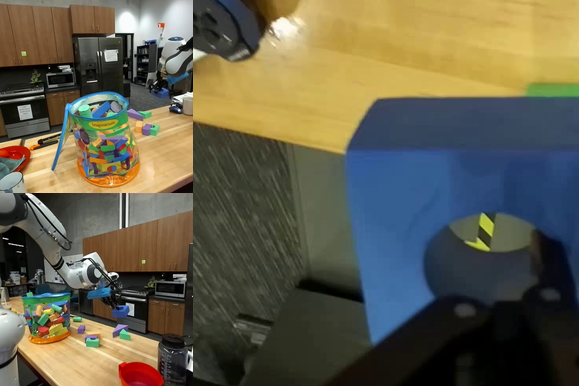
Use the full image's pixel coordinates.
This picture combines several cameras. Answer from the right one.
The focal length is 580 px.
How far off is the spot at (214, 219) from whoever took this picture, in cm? 243.1 centimeters
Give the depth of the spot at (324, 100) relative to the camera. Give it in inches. 17.3 inches
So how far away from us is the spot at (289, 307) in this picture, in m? 2.423 meters
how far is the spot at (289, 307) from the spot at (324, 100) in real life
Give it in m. 2.079 meters
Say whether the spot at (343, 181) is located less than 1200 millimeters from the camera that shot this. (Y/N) N
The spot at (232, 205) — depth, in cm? 232.0 centimeters
